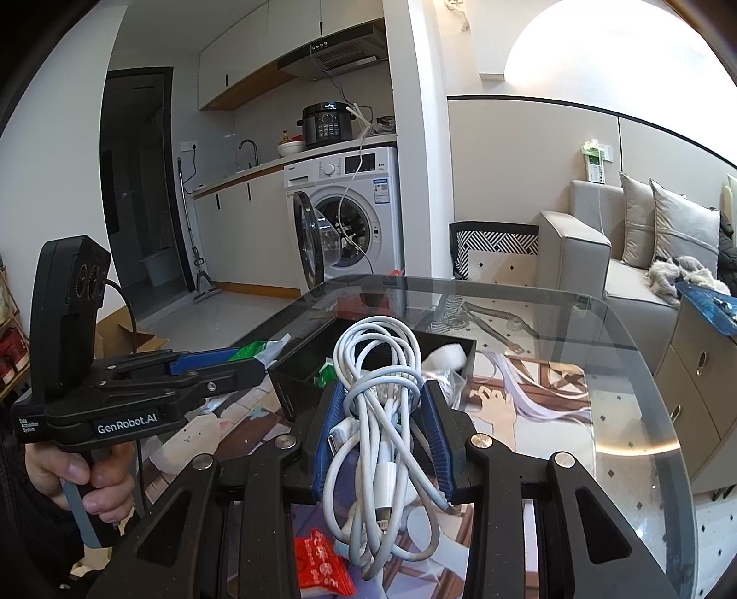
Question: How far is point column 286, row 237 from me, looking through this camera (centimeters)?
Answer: 160.8

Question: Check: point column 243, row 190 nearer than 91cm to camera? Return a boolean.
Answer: False

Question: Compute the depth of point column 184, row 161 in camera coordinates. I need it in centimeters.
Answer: 163.6

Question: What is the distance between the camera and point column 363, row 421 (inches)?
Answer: 3.8

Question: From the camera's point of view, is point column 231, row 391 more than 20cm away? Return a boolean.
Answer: False

